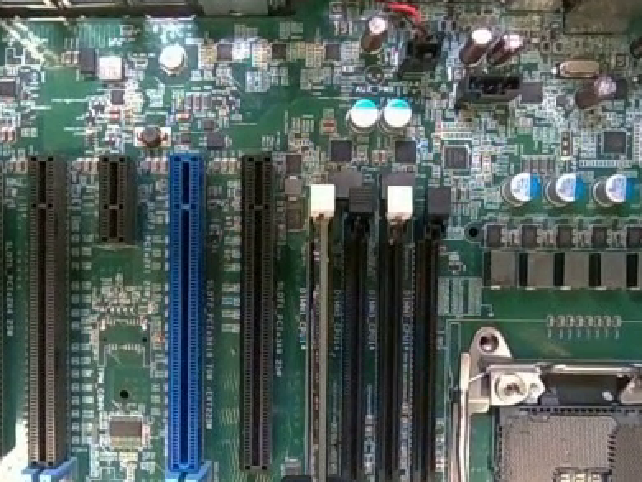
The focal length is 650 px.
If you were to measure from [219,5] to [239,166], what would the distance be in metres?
0.04

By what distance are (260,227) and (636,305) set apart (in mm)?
112

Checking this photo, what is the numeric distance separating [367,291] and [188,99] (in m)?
0.08

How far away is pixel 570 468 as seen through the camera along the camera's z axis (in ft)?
0.62

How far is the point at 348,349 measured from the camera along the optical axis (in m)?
0.19

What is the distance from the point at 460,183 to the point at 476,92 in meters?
0.03

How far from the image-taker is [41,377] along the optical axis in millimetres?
178

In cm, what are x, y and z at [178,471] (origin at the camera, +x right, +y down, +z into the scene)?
(-4.0, 6.6, 17.7)

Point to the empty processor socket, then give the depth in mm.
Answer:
[583,472], 190 mm

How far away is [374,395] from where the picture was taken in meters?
0.19

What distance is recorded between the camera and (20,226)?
0.19 m

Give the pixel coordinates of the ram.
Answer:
(323,392)

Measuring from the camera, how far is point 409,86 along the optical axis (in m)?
0.20

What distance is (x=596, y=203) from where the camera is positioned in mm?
196

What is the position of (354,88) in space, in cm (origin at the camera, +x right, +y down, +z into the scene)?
(0.9, -4.4, 19.5)

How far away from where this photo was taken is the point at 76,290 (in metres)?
0.19
